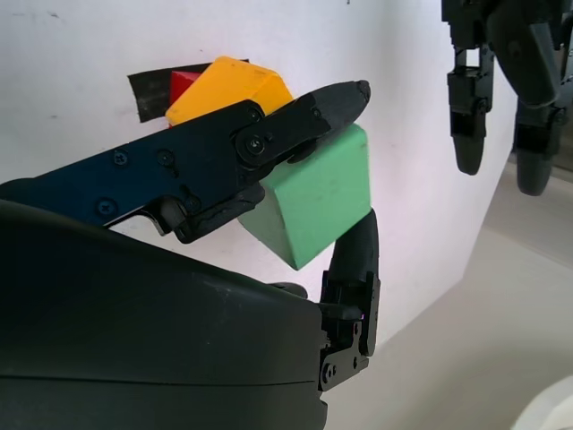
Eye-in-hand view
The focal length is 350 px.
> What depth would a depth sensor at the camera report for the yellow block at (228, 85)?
0.166 meters
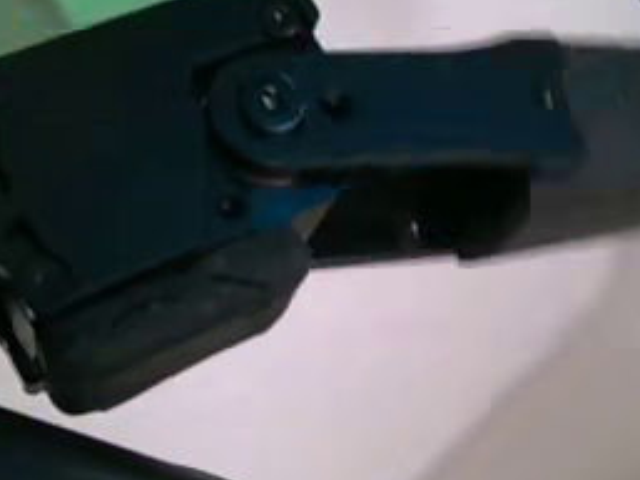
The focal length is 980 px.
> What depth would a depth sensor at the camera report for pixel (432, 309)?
0.658 meters
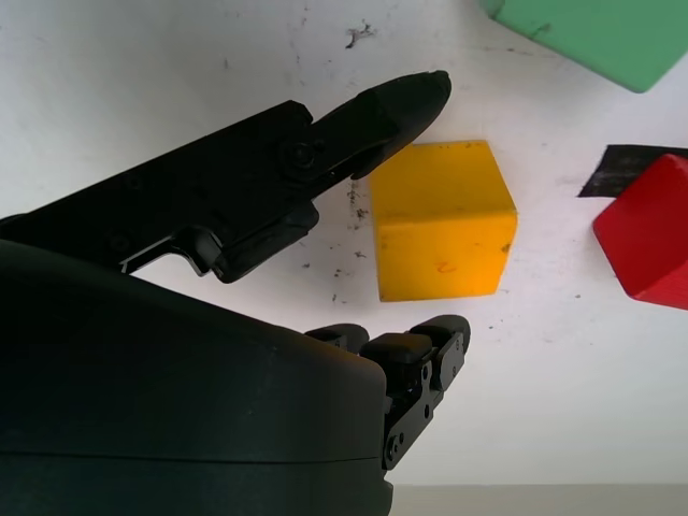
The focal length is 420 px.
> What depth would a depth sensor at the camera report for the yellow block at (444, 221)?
0.148 meters
